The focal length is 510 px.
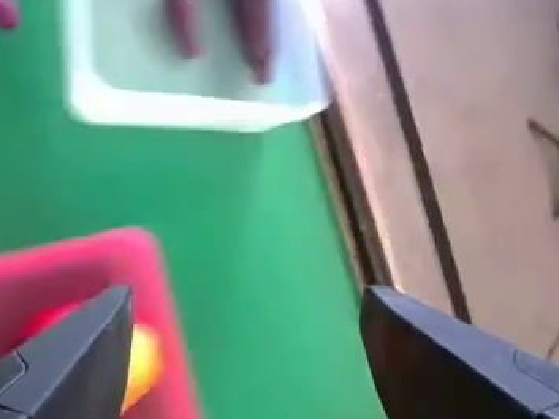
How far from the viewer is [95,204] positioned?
35.9 centimetres

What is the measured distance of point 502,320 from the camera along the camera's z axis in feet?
6.730

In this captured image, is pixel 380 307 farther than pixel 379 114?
No

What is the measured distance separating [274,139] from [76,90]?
17.5 cm

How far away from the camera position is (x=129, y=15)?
40.4 centimetres

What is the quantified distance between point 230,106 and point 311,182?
0.133 meters

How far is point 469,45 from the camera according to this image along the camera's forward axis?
230.3 centimetres

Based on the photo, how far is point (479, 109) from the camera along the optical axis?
2.241 meters

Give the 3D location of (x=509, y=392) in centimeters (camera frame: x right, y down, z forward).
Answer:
(2.8, 2.3, 6.7)

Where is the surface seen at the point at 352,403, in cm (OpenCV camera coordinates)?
(6.2, 16.9, 45.1)

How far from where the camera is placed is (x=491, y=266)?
2.077 m

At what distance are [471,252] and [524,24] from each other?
122.7 centimetres

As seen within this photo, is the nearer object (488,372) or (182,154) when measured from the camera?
(488,372)

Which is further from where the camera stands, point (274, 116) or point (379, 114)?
point (379, 114)

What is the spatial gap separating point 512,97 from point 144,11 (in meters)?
2.293

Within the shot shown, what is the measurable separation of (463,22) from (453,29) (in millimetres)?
78

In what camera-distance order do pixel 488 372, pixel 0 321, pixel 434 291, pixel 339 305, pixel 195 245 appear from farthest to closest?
pixel 434 291
pixel 339 305
pixel 195 245
pixel 0 321
pixel 488 372

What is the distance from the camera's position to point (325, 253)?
46.7cm

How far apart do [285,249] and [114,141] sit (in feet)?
0.551

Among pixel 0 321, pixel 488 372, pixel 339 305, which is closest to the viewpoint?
pixel 488 372

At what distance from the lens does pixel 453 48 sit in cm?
224.3

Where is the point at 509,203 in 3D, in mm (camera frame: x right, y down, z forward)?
(923, -23, 2224)

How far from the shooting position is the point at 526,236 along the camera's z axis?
224.4 centimetres
